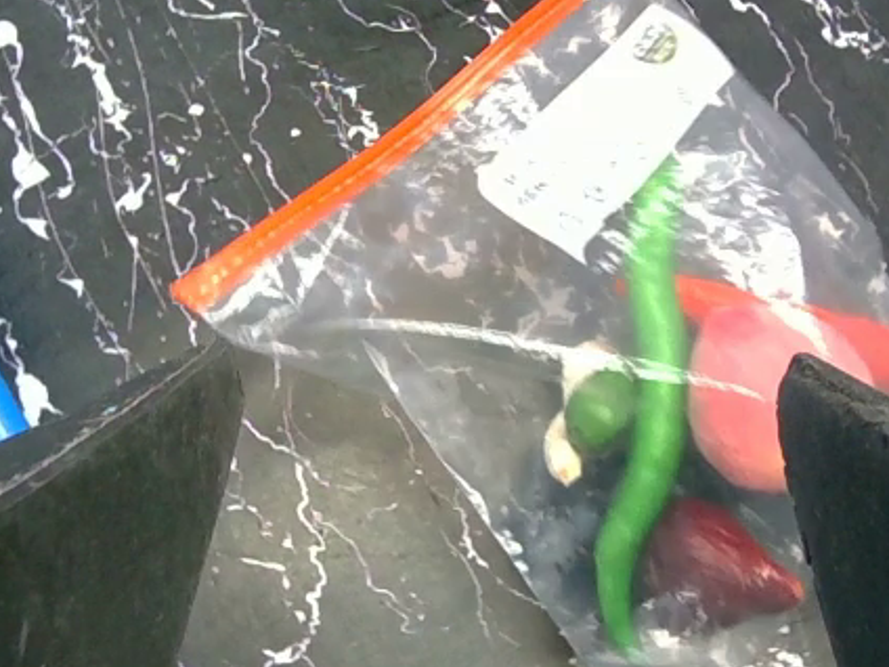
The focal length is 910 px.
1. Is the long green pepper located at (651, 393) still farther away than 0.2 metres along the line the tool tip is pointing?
no
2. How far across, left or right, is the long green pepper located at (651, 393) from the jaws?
0.055 metres right
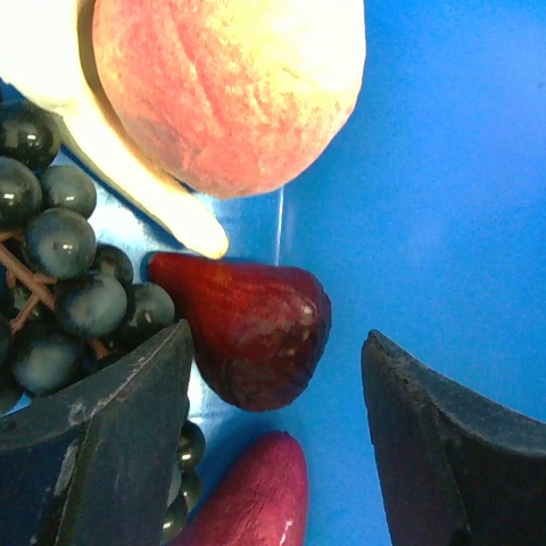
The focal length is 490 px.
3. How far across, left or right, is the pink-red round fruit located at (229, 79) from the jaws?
0.009 metres left
